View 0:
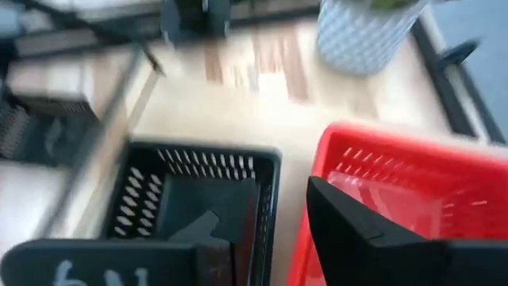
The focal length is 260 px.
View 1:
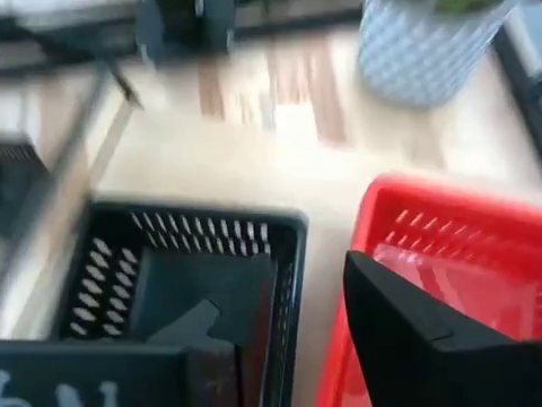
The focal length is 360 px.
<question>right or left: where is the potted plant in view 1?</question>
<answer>right</answer>
